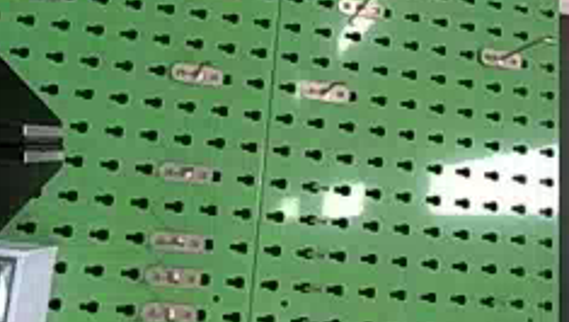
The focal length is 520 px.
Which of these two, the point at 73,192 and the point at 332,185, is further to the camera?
the point at 332,185

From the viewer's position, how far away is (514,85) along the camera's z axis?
0.89m

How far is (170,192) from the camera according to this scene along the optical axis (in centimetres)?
75.9

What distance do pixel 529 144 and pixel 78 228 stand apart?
2.369ft

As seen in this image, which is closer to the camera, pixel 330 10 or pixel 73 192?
pixel 73 192

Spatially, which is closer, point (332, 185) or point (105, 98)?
point (105, 98)

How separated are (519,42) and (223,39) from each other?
0.51m

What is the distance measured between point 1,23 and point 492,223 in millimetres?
814

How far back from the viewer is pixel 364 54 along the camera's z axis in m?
0.84

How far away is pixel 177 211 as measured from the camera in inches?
30.28

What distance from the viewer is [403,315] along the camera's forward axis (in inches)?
31.64

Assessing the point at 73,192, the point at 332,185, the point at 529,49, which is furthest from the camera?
the point at 529,49

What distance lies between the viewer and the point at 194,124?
30.57 inches

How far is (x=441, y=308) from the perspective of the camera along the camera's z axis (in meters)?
0.82

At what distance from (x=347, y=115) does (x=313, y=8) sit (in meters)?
0.18

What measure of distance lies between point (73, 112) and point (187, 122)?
0.537ft

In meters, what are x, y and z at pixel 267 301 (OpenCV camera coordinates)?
(-0.025, 0.204, 0.767)

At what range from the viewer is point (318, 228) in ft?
2.60

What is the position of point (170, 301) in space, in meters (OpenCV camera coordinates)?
(-0.161, 0.198, 0.741)

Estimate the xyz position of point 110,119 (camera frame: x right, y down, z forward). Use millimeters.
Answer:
(-255, -61, 753)

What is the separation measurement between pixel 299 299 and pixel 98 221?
311 millimetres

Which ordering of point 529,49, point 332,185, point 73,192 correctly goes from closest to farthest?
1. point 73,192
2. point 332,185
3. point 529,49

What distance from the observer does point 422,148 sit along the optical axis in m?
0.84
